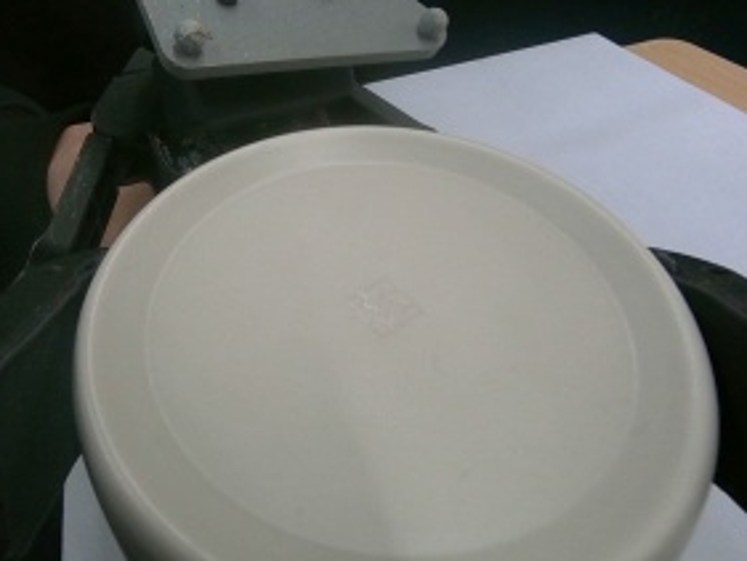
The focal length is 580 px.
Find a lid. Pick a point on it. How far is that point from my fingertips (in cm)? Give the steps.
Where the fingertips would meet: pixel (363, 275), depth ≈ 11.2 cm
Lid: pixel (394, 373), depth ≈ 7.0 cm
Ahead = object depth − fingertip depth = 7.0 − 11.2 = -4.2 cm
Right of the fingertips ≈ 0.0 cm
Down from the fingertips ≈ 0.9 cm
Distance = √(ahead² + right² + down²) = √((-4.2)² + 0.0² + 0.9²) = 4.3 cm
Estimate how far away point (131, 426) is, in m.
0.063
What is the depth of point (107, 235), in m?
0.164
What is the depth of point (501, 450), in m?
0.064
